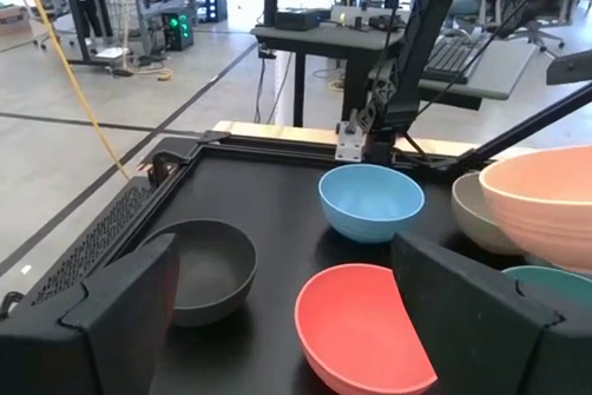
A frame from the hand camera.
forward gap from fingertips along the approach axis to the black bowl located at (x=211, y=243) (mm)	358
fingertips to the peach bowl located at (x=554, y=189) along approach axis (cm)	22.7
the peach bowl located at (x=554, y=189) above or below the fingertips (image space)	above
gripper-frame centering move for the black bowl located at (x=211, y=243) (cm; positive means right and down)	(-6.7, 19.0)
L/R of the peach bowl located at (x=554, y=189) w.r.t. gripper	right
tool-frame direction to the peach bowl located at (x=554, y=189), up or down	down
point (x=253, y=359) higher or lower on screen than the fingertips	lower
